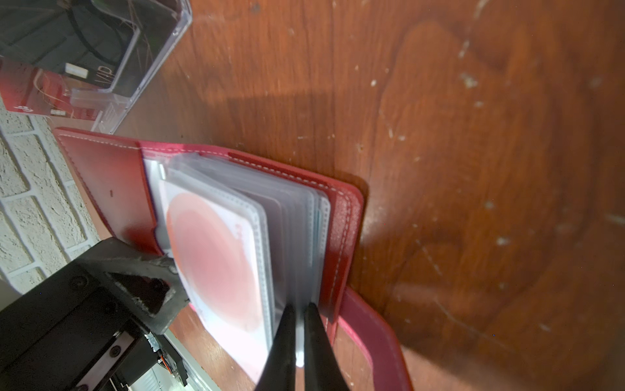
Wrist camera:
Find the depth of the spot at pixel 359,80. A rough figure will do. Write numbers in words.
Six centimetres
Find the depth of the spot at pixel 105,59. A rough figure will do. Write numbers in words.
Twelve centimetres
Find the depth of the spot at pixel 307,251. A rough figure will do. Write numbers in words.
Eight centimetres
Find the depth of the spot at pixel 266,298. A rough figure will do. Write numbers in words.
Eight centimetres
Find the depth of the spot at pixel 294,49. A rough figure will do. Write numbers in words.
Seven centimetres
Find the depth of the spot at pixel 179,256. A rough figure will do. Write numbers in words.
Ten centimetres
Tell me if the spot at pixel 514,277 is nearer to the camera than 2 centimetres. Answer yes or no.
No
